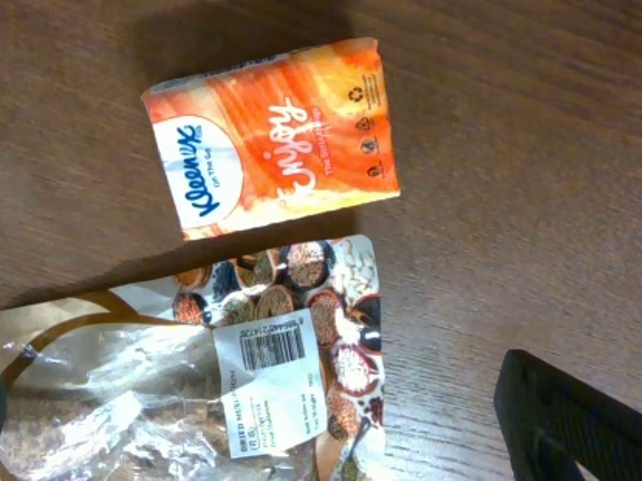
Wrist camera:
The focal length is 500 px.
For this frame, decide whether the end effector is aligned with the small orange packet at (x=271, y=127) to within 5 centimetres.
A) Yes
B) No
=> A
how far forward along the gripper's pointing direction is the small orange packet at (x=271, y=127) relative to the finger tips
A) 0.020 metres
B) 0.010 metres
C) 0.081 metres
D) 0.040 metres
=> C
